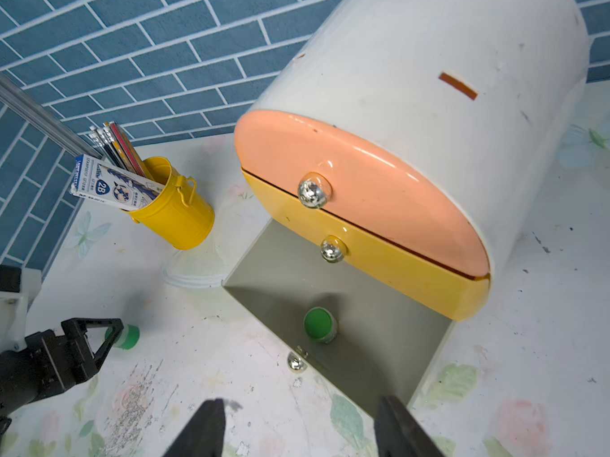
> Are my finger tips less than 70 cm off from the yellow pencil cup at (x=177, y=215)?
Yes
